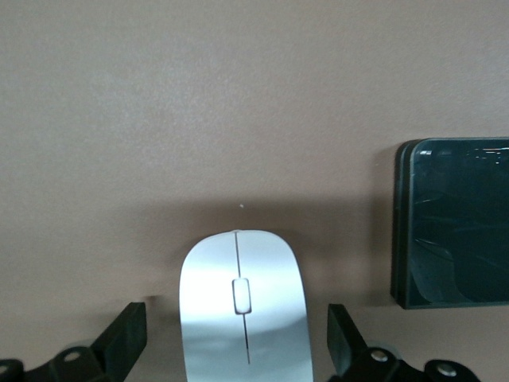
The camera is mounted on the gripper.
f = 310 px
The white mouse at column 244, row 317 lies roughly 0.027 metres from the fingertips.
